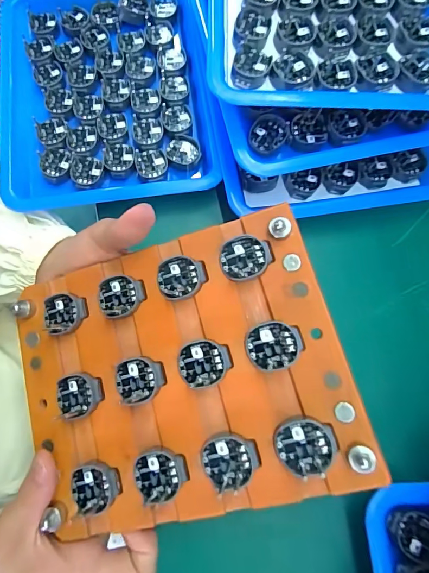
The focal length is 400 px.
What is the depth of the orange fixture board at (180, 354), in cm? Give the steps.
Endpoints: (27, 404), (343, 349)
Real size ≈ 18.6 cm
Size in pixels = sqrt((343 - 27)^2 + (404 - 349)^2) = 321 px
Distance = focal length * real size / size in pixels = 400 * 18.6 / 321 = 23.2 cm
